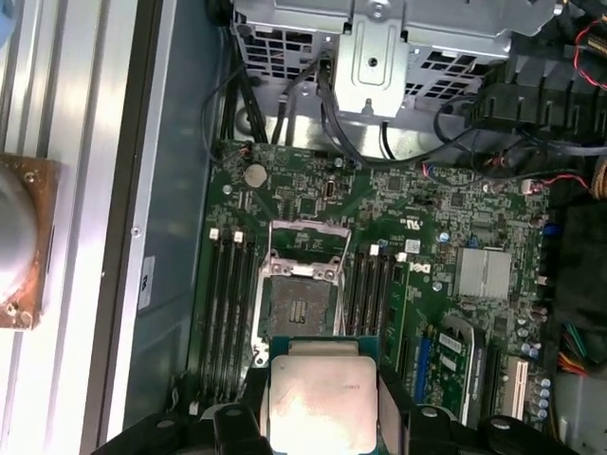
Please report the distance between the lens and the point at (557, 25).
I'd say 250mm.

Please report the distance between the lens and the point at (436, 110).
I'd say 355mm.

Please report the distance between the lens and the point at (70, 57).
I'd say 352mm.

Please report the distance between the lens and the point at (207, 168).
I'd say 326mm.

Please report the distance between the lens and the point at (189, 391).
I'd say 324mm.

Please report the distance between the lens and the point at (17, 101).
I'd say 351mm.

